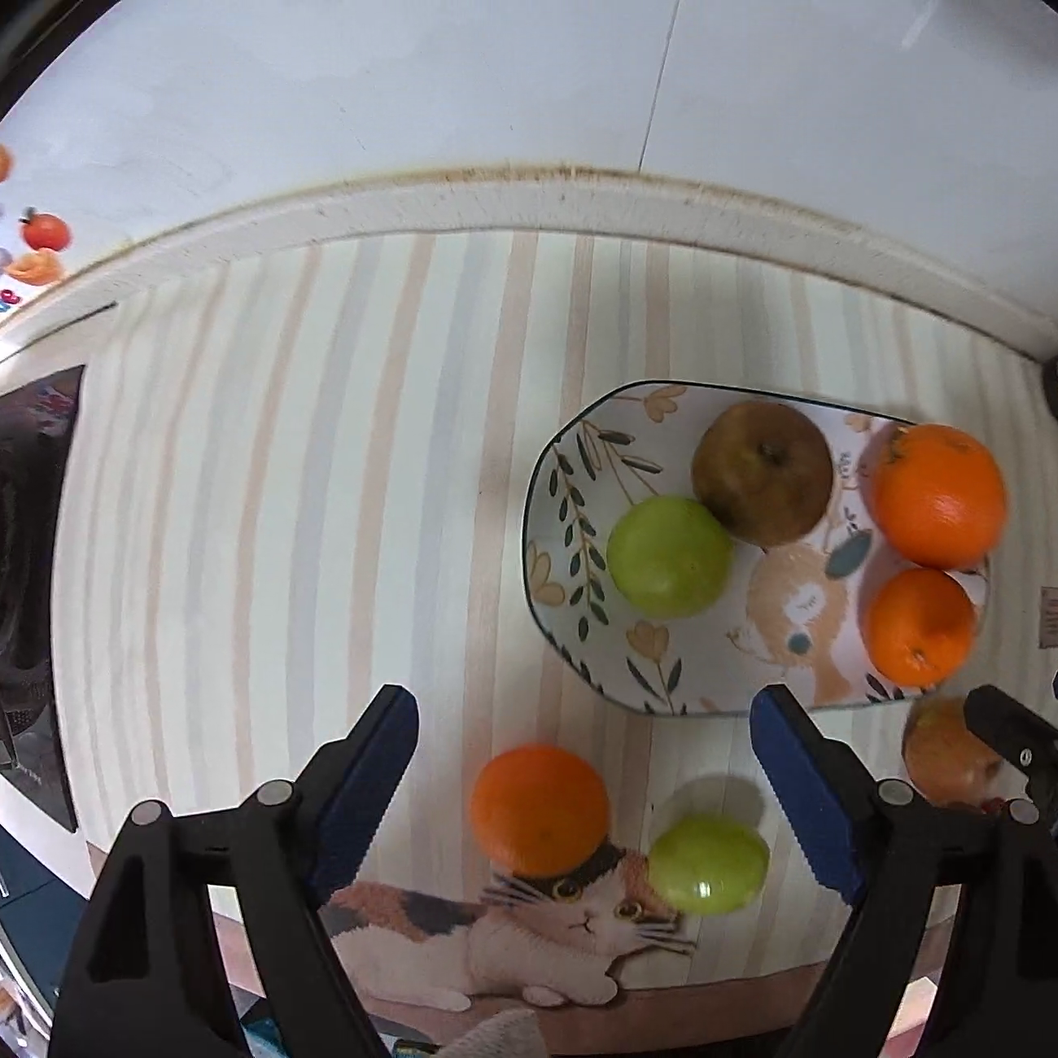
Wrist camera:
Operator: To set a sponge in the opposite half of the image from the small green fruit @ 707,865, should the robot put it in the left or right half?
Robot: left
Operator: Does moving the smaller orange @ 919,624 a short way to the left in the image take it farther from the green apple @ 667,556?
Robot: no
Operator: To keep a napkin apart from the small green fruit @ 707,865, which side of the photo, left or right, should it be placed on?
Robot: left
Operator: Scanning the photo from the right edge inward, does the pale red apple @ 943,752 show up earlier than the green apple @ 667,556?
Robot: yes
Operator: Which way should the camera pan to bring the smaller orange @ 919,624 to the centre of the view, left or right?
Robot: right
